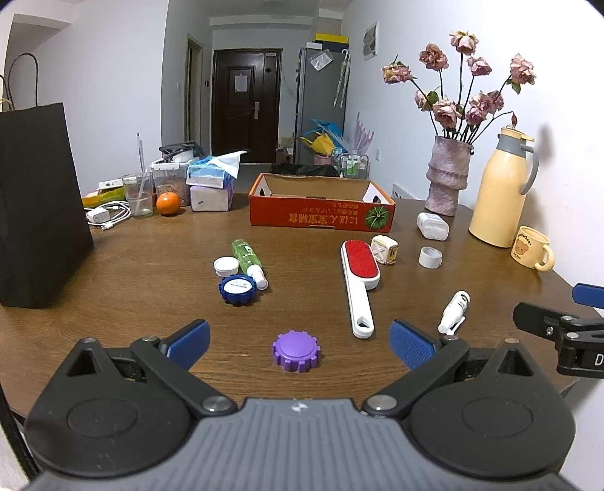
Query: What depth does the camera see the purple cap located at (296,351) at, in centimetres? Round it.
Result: About 29 cm from the camera.
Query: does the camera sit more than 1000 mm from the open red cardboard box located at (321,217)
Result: Nope.
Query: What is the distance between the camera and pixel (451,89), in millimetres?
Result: It's roughly 1013 mm from the lens.
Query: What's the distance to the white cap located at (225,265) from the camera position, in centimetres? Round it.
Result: Roughly 44 cm.
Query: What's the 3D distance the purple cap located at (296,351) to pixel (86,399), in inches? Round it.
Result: About 10 in, straight-line.
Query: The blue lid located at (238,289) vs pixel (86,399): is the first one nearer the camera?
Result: Nope.
